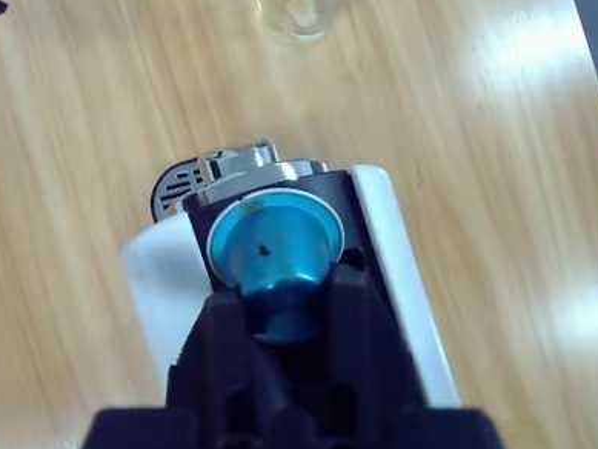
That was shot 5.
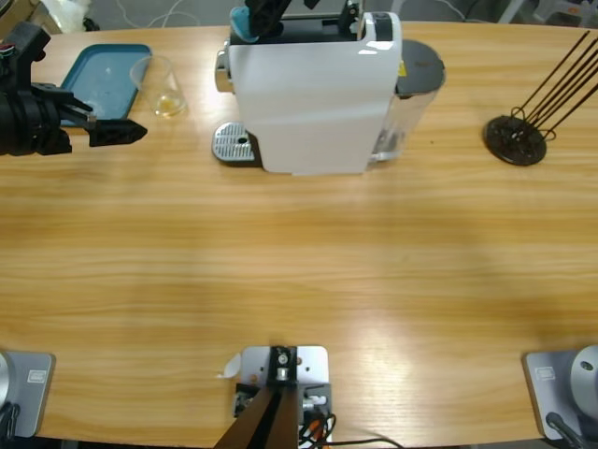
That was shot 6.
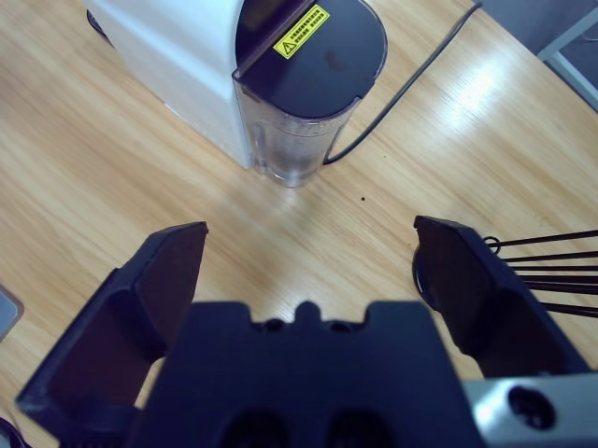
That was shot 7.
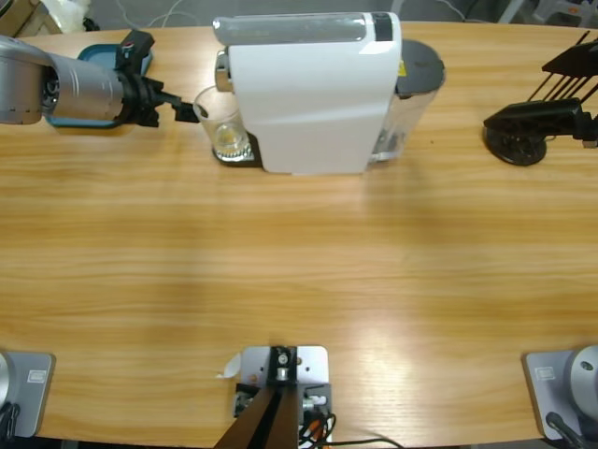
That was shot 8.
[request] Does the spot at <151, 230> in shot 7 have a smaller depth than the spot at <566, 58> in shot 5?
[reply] yes
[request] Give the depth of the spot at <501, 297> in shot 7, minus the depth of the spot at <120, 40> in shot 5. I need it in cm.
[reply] -28.2 centimeters
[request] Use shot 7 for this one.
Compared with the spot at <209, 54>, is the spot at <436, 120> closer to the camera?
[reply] no
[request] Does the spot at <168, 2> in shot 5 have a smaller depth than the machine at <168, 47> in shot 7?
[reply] no
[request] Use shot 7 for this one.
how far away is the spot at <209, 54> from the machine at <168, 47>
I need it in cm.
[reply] 4.9 centimeters
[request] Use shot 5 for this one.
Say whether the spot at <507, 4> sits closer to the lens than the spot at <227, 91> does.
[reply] no
